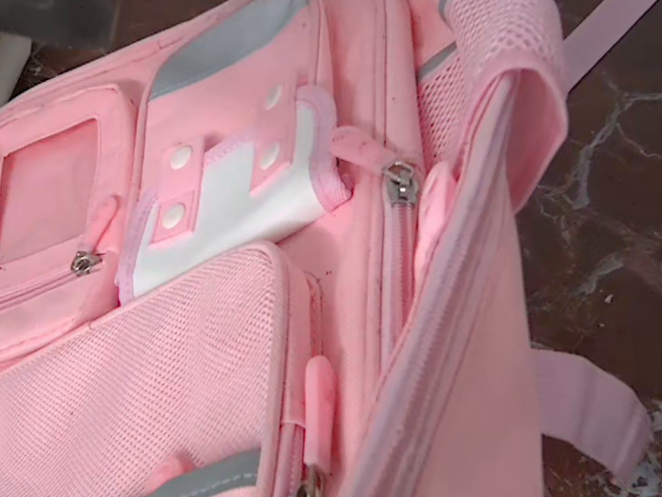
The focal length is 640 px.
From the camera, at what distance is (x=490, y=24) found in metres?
0.215

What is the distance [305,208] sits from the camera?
0.741ft

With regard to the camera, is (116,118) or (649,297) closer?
(116,118)

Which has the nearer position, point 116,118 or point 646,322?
point 116,118

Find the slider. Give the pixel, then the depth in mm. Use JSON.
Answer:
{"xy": [402, 187], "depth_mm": 206}

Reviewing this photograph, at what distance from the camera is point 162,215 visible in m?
0.255

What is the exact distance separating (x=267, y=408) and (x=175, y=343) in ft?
0.174

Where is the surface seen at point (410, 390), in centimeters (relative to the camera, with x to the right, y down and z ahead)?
(1.5, 2.6, 12.5)

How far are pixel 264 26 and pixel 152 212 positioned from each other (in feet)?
0.328

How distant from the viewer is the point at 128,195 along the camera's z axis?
27.2 centimetres

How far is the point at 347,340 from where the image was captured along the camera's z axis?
0.608ft

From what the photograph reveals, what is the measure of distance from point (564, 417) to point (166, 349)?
239 millimetres

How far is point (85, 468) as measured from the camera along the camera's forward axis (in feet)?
0.663

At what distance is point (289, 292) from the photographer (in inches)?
7.77

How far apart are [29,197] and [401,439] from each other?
255 mm

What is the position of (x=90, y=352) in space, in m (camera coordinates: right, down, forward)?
(-0.087, 0.035, 0.226)

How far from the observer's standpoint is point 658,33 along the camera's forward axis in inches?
17.30

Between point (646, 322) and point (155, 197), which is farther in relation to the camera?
point (646, 322)
